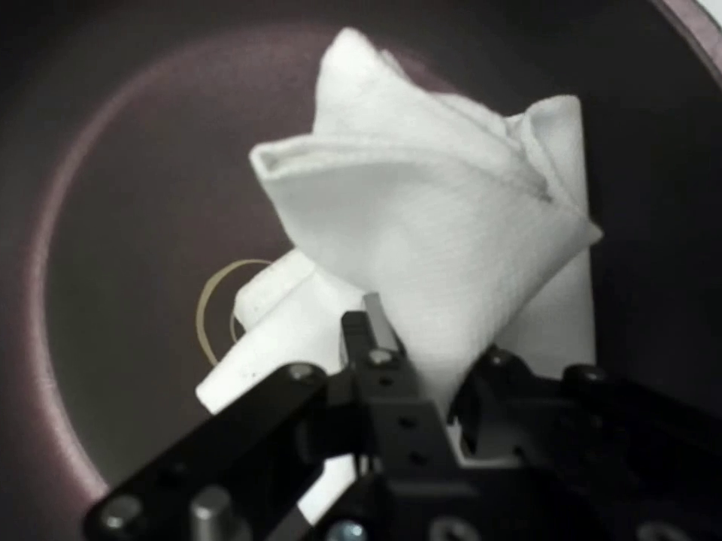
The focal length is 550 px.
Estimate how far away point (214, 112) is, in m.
0.223
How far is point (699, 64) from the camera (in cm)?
12.4
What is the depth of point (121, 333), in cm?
25.1
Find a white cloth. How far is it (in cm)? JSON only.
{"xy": [453, 225], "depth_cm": 13.3}
